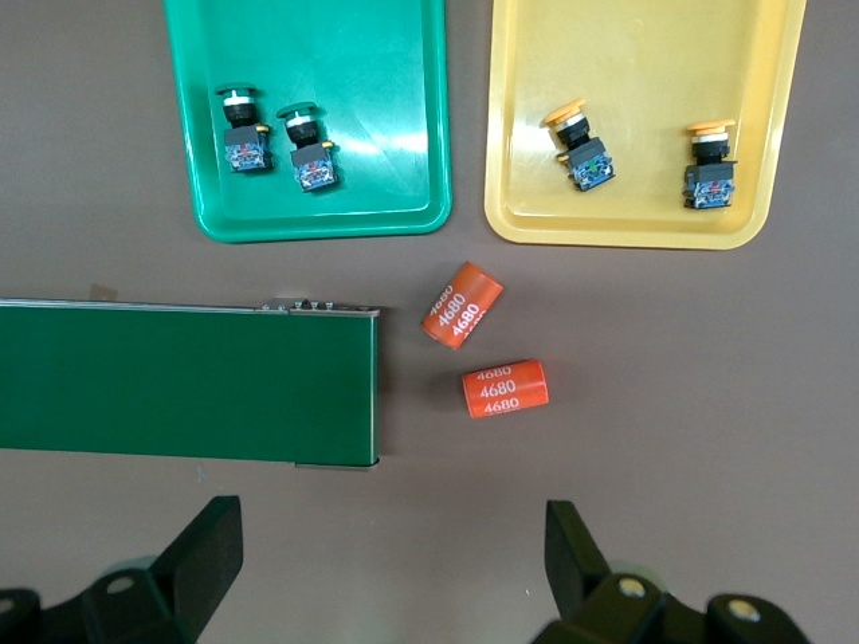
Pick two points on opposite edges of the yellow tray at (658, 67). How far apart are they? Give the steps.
Real size ≈ 26.4 cm
Edges: (488, 116), (782, 125)
Apparent size = √((782 - 488)² + (125 - 116)²) = 294 px
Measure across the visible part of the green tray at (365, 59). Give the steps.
Real size ≈ 25.2 cm
Edges: (181, 122), (446, 111)
Apparent size = √((446 - 181)² + (122 - 111)²) = 265 px
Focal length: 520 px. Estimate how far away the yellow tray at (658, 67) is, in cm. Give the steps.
Depth = focal length × real size / apparent size = 520 × 26.4 / 294 = 46.7 cm
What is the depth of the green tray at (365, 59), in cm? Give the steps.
Depth = focal length × real size / apparent size = 520 × 25.2 / 265 = 49.4 cm
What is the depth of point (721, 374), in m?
0.55
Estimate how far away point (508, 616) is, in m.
0.62
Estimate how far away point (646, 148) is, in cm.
49.7
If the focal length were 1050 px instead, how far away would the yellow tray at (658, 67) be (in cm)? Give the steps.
Depth = focal length × real size / apparent size = 1050 × 26.4 / 294 = 94.3 cm
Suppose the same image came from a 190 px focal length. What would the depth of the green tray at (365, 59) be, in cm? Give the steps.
Depth = focal length × real size / apparent size = 190 × 25.2 / 265 = 18.1 cm
